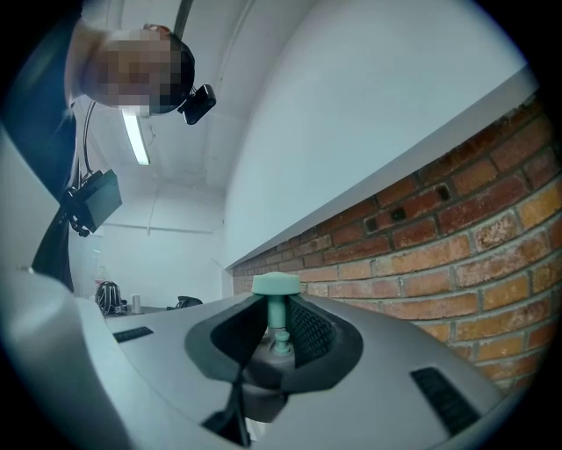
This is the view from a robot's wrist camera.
How far back from the lens is the spot at (177,144)? Measure in meters. No need to be exact. Answer in a sentence.
It's about 1.6 m away.
Say whether the spot at (213,214) sits closer to the lens than the spot at (231,198) does. Yes or no?
no
Order the spot at (392,172) and the spot at (211,256) by distance to the camera: which is closest? Answer in a sentence.
Pretty sure it's the spot at (392,172).
Under 1 m from the camera, the spot at (155,216)? Yes or no?
no
